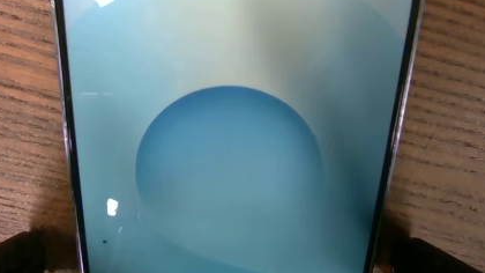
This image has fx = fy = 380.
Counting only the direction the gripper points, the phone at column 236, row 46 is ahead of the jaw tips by 0.2 in.
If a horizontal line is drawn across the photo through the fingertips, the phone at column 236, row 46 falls above it.
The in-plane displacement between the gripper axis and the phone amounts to 0.1 in right and 2.1 in up.
